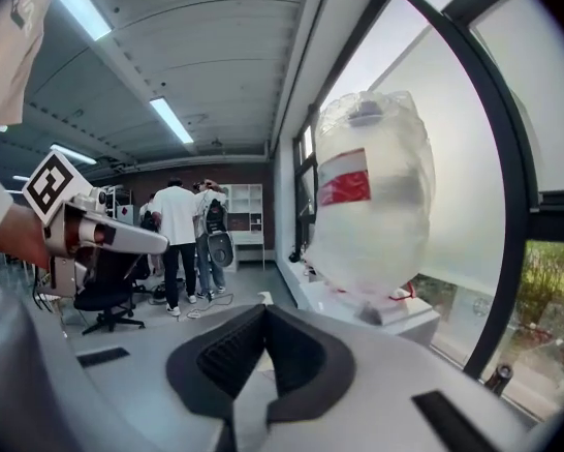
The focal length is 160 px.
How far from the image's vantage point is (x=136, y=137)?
2.129 metres

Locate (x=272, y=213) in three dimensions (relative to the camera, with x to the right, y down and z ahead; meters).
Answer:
(-0.226, -0.290, 3.631)

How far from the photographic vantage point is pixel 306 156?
244.9 cm

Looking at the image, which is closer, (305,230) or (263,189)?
(305,230)

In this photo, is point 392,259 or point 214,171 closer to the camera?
point 392,259

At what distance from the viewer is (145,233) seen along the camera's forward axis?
0.459 ft

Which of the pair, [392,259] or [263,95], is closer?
[392,259]

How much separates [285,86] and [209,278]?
2672 millimetres

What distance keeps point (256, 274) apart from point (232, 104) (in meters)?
2.978

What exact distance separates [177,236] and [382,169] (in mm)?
1775

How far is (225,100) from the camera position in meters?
1.875

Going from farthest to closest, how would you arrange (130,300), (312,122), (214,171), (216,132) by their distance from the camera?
(214,171)
(216,132)
(312,122)
(130,300)

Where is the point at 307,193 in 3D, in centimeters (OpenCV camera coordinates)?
(42.2, -53.0, 256.0)

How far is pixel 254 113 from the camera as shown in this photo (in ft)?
7.380

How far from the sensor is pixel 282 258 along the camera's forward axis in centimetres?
274.1

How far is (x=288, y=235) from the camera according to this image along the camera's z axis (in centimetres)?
272.7

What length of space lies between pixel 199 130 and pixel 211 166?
0.990 m

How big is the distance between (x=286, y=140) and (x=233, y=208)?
179.7cm

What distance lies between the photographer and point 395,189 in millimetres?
236

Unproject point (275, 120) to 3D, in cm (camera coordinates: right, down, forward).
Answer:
(-8.9, -174.4, 231.2)

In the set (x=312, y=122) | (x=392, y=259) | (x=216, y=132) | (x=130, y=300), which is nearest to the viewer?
(x=392, y=259)

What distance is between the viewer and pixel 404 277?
0.841 feet

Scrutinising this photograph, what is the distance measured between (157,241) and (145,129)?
351.4cm
